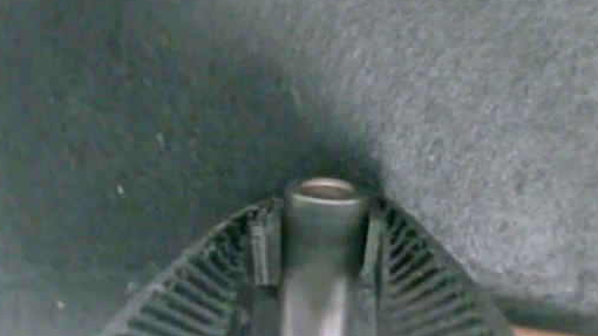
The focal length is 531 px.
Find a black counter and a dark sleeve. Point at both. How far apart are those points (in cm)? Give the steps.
Black counter: pixel (182, 1), depth ~ 13.8 cm
Dark sleeve: pixel (319, 297), depth ~ 12.3 cm
Offset across the image ~ 8.0 cm
Depth offset = 13.8 - 12.3 = 1.5 cm
Total distance = sqrt(offset across the image**2 + depth offset**2) = sqrt(8.0**2 + 1.5**2) = 8.1 cm
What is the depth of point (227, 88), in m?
0.14
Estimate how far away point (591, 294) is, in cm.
14.0
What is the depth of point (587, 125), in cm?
13.1
